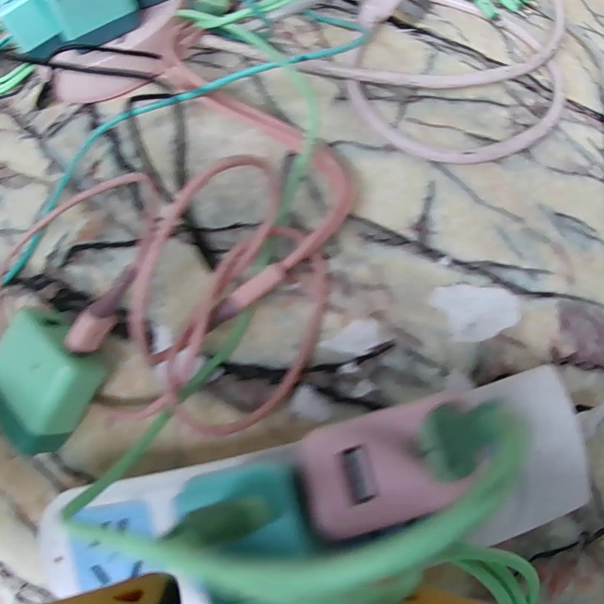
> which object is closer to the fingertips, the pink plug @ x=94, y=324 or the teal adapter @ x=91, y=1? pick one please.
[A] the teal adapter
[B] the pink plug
B
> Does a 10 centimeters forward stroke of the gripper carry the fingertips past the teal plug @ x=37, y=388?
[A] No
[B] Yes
B
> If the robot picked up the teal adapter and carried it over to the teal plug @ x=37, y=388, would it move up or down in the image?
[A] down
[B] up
A
